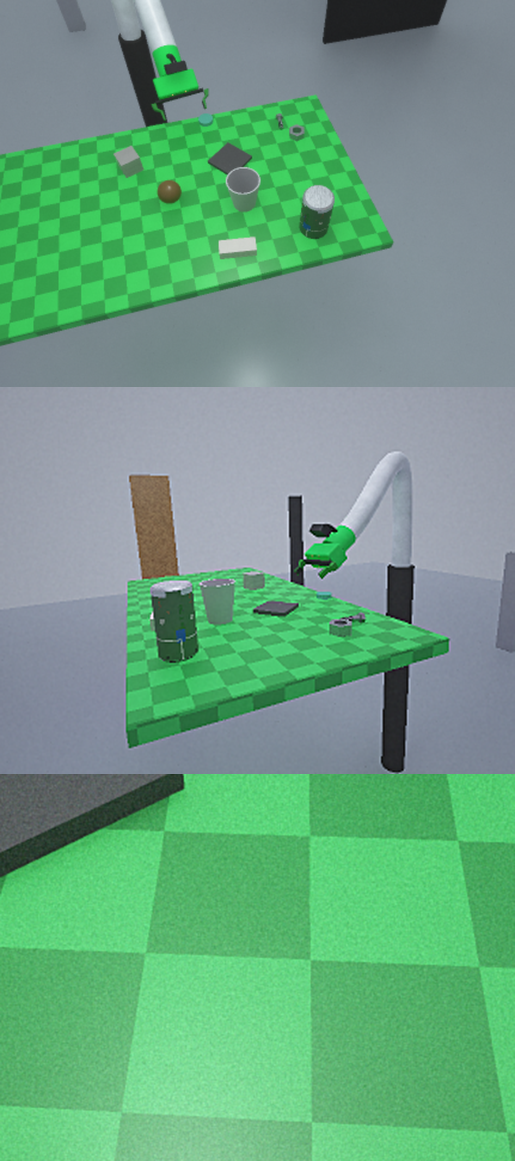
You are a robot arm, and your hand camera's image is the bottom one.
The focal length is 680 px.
- fingertips to the tile under 10 centimeters?
(a) No
(b) Yes
- (a) No
